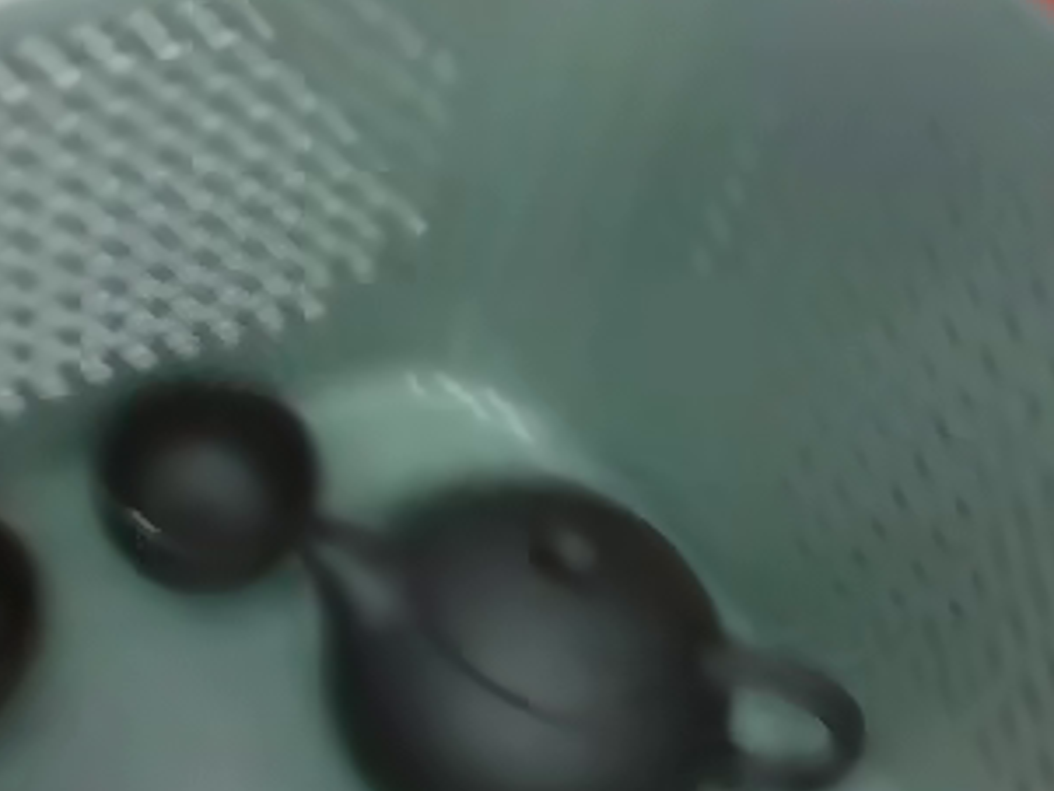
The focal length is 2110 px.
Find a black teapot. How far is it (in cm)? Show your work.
Position in the image: (534, 663)
Endpoints: (352, 750), (577, 486)
Apparent size = √((577 - 352)² + (750 - 486)²) = 347 px
Real size ≈ 6.7 cm
Depth = focal length × real size / apparent size = 2110 × 6.7 / 347 = 40.7 cm
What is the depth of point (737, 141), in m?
0.399
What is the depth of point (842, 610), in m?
0.428
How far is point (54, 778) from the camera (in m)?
0.410
